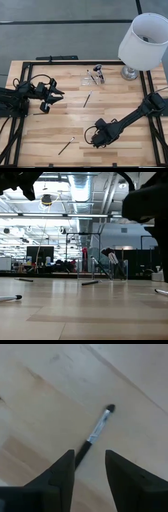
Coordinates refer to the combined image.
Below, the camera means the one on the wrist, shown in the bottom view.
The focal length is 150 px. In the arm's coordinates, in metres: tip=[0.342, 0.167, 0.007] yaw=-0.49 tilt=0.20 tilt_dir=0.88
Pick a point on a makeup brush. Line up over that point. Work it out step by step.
Makeup brush: at (96, 432)
Spot straight below the gripper: (87, 446)
Offset right in the picture ≈ 0.008 m
Offset up in the picture ≈ 0.012 m
Picture right, in the arm's axes = (cos(yaw), sin(yaw)) = (cos(-0.49), sin(-0.49)) = (0.882, -0.471)
Picture up, in the arm's axes = (-sin(yaw), cos(yaw)) = (0.471, 0.882)
Move = offset right × picture right + offset up × picture up = 0.008 × (0.882, -0.471) + 0.012 × (0.471, 0.882) = (0.013, 0.007) m
Goal = tip + move = (0.342, 0.167) + (0.013, 0.007) = (0.355, 0.174) m
Distance to move = √(0.013² + 0.007²) = 0.015 m
Lined up before the move (within 0.02 m)? 0.015 < 0.02, so yes
